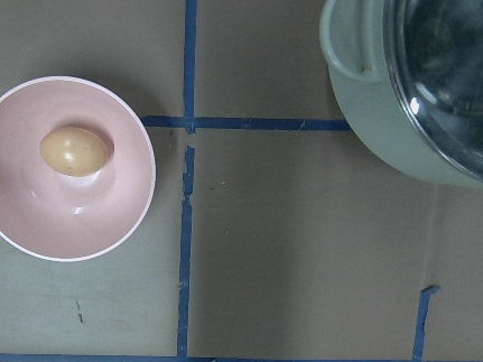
check: width of the egg < 0.02 m? Return a boolean. False
How much does the egg measure along its longest side? Report lengths in m. Digits only. 0.061
Give me the depth of the egg. Report lengths in m. Digits only. 0.448
i need the depth for the bowl
Report lengths in m. Digits only. 0.467
